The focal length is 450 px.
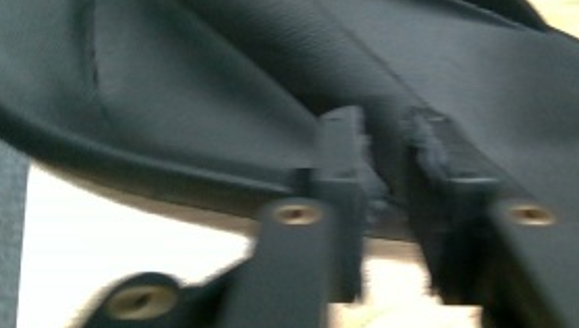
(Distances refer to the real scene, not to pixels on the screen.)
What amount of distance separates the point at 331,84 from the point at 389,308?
8.3 cm

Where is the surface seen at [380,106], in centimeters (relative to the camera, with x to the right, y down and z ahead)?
(2.4, -1.5, 11.3)

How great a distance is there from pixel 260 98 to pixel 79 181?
0.211ft

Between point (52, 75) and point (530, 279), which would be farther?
point (52, 75)

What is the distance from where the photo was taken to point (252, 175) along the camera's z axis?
12.7 cm

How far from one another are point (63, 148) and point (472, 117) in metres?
0.133

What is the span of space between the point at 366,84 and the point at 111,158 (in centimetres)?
7.1

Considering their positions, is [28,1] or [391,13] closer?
[28,1]

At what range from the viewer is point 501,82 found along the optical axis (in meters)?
0.168

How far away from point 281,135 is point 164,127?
34 millimetres

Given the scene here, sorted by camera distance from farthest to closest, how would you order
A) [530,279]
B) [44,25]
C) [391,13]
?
[391,13], [44,25], [530,279]

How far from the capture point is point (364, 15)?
0.575 feet

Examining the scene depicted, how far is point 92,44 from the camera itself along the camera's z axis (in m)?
0.150

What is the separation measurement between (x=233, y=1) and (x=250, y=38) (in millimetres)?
11

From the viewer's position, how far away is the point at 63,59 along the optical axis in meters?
0.143

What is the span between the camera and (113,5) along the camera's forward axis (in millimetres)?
160

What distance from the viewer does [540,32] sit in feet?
0.586

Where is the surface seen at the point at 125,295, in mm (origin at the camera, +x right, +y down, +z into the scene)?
(-22, 18, 64)

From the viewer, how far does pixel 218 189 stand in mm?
126

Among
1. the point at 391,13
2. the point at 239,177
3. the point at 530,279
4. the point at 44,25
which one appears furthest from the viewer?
the point at 391,13

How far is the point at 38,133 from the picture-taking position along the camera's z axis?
12.7cm

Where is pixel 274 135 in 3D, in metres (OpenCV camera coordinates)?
(-0.004, -0.009, 0.139)

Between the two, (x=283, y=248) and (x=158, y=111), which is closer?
(x=283, y=248)
